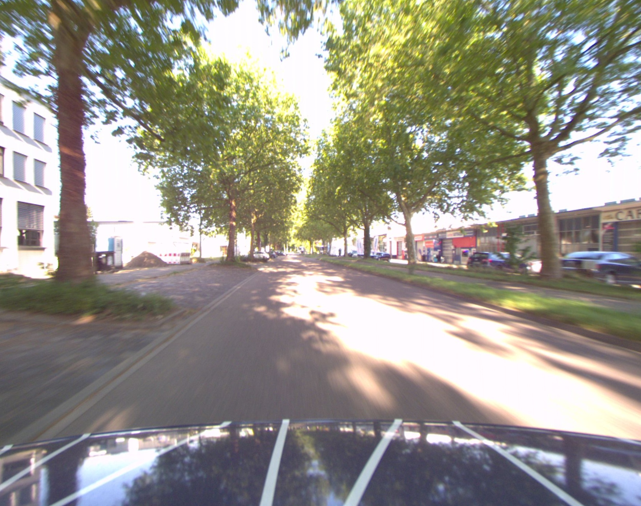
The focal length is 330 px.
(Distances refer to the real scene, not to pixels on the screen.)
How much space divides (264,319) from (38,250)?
2358 cm

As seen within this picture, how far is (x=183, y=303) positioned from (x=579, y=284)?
1253cm

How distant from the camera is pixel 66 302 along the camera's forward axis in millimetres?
6073

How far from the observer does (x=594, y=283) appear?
11981 mm

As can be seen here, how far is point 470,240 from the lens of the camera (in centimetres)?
4758

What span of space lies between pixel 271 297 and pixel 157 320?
506cm

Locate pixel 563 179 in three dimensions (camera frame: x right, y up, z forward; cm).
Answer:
(1213, 369, 1833)

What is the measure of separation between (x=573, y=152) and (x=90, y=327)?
21693 millimetres

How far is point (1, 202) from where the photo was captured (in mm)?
18741

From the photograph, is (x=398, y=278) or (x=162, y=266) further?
(x=162, y=266)

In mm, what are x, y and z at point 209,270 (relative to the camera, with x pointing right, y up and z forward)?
(-8104, -1276, 23154)

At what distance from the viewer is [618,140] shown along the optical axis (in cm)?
1649

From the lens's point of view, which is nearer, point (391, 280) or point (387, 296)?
point (387, 296)

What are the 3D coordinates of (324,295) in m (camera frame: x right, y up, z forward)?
(0.05, -1.32, 10.22)

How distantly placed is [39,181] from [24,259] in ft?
18.9

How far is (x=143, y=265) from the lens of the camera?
76.1 feet

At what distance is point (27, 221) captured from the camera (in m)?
20.8

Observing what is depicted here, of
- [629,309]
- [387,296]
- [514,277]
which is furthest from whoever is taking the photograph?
[514,277]

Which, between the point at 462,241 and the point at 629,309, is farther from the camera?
the point at 462,241

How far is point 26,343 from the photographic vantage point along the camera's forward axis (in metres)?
5.01

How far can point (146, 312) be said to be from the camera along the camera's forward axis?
664cm

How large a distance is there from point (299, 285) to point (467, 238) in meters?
41.0

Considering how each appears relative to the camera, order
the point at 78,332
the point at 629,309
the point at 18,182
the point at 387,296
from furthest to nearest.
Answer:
the point at 18,182
the point at 387,296
the point at 629,309
the point at 78,332
